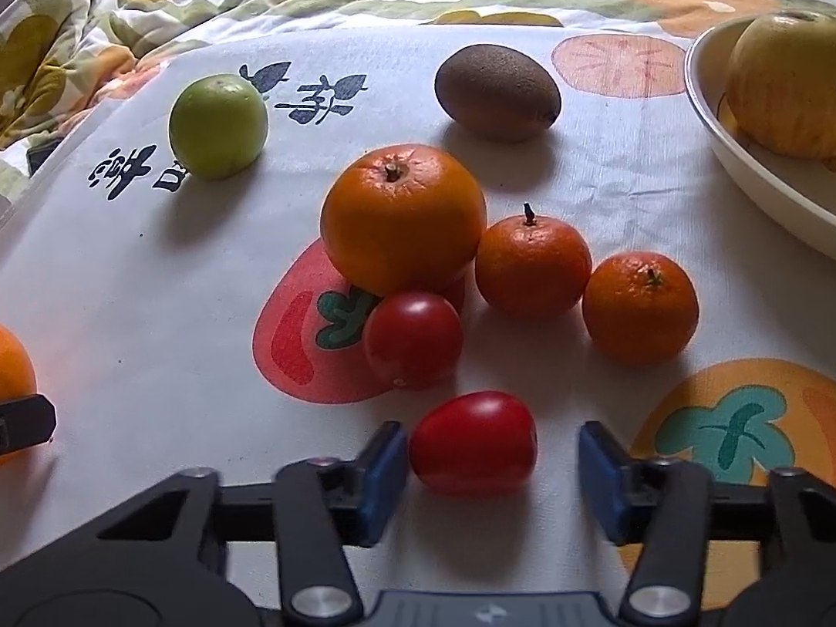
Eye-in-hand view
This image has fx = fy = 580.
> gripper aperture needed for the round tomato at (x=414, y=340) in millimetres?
About 31mm
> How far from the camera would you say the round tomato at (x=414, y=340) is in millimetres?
About 171mm
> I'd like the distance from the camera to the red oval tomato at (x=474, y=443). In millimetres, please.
About 129mm
